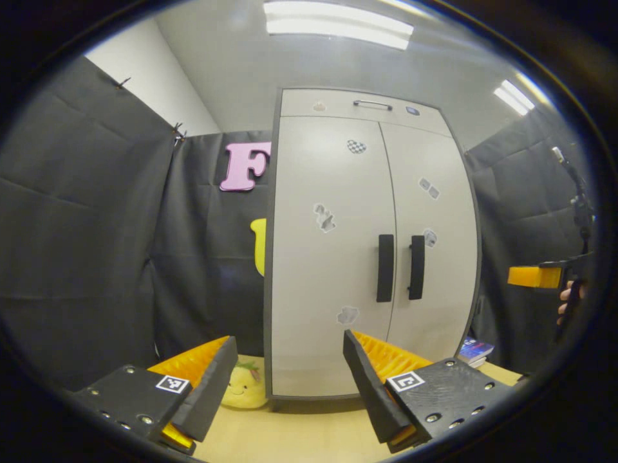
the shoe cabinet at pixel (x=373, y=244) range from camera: 0.216 m
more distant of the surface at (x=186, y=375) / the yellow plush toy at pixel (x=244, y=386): The yellow plush toy at pixel (x=244, y=386)
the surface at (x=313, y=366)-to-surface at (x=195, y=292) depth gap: 0.221 m
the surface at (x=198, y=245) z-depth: 0.436 m
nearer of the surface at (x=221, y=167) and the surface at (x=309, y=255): The surface at (x=309, y=255)
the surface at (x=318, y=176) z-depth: 0.225 m
